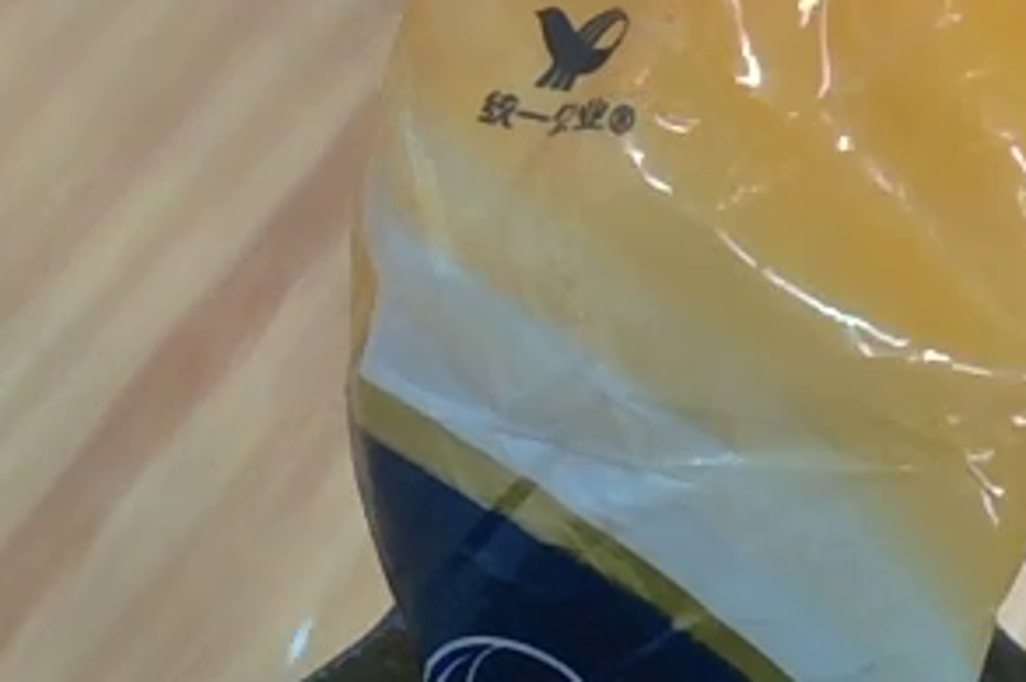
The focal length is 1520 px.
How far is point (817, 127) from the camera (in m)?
0.078
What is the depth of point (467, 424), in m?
0.081
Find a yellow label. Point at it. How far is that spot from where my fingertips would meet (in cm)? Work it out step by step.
Where the fingertips would meet: at (699, 541), depth ~ 14.9 cm
Yellow label: at (726, 211), depth ~ 7.7 cm
Forward = object depth - fingertip depth = 7.7 - 14.9 = -7.2 cm
Right of the fingertips ~ 0.2 cm
Down from the fingertips ~ -2.5 cm
Distance = sqrt(forward**2 + right**2 + down**2) = sqrt((-7.2)**2 + 0.2**2 + (-2.5)**2) = 7.6 cm
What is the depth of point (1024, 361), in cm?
8.0
